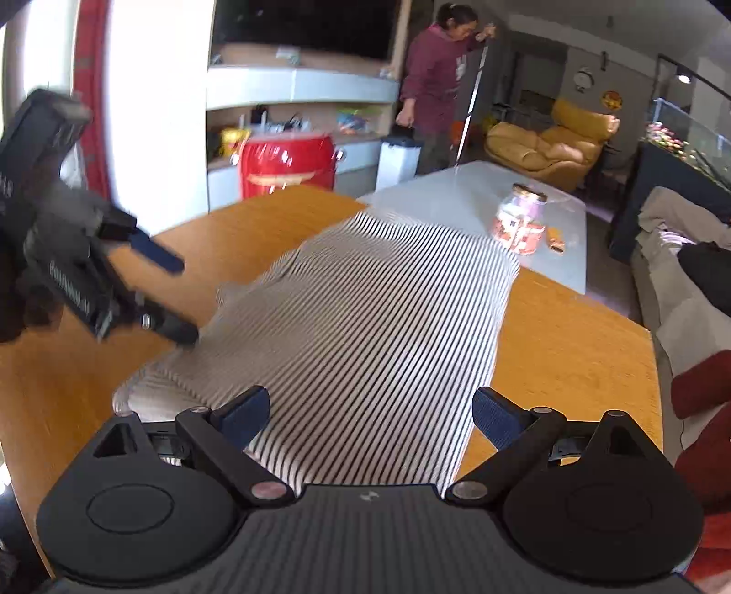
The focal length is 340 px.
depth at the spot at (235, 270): 32 cm
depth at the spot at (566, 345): 29 cm
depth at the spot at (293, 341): 21 cm
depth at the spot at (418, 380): 20 cm
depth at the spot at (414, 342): 22 cm
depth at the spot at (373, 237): 31 cm
